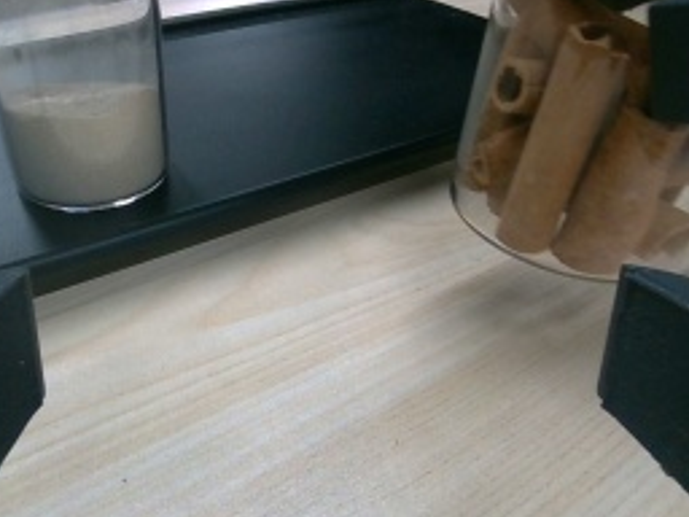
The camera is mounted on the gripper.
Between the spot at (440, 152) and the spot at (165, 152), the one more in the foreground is the spot at (165, 152).
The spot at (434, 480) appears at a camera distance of 0.145 m.
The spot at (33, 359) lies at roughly 0.085 m from the camera.
